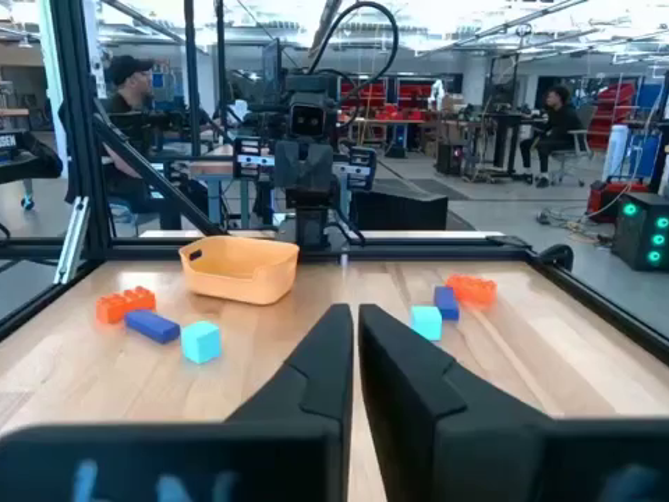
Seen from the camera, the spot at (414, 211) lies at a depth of 258.3 centimeters.
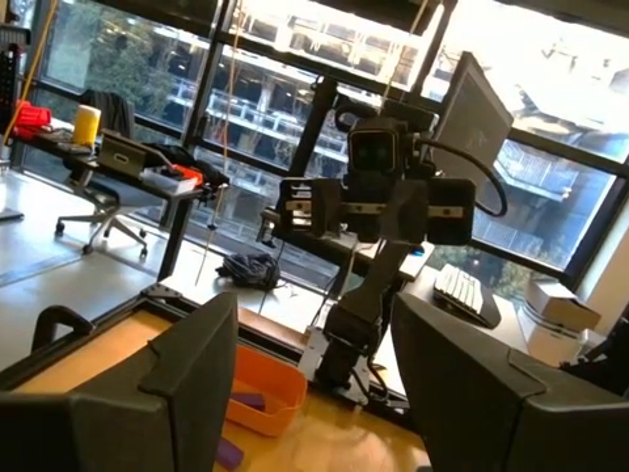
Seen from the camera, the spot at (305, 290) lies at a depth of 352.6 centimeters.
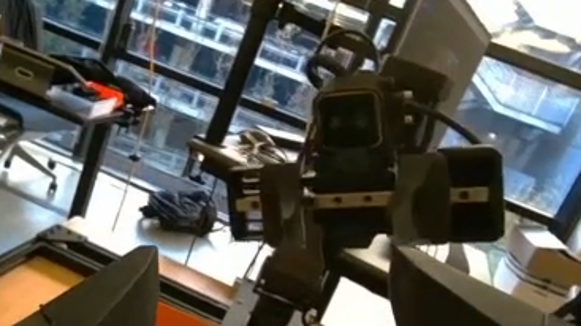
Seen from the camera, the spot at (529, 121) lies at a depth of 348.2 centimeters.
